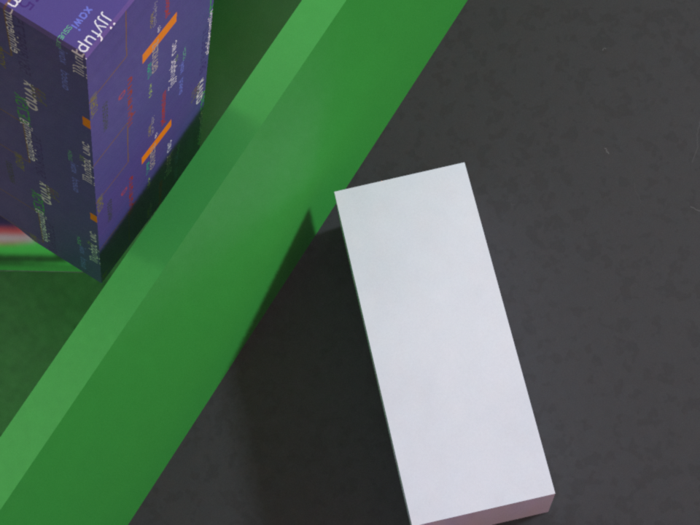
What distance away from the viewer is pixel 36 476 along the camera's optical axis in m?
0.406

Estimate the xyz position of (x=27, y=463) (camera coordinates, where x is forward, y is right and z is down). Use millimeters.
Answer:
(398, -94, 58)

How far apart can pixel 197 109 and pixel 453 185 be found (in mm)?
114

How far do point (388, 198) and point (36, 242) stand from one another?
0.434 ft

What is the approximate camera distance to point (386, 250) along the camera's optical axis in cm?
50.6

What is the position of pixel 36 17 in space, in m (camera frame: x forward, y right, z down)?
(0.320, -0.073, -0.057)

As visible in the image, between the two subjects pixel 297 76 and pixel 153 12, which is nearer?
pixel 153 12

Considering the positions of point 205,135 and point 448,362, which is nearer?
point 448,362

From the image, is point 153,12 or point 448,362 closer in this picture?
point 153,12

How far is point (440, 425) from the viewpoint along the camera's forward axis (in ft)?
1.579

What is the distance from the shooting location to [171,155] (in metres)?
0.447

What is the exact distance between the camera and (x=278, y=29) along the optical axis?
0.578 metres

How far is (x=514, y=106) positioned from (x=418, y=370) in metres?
0.133

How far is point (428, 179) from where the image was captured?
1.690 ft

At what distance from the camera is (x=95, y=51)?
0.321 meters

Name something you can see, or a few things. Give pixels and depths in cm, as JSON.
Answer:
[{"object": "block", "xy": [443, 351], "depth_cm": 49.1}]

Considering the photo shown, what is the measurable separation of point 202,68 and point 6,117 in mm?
68

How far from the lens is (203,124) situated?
0.565 m
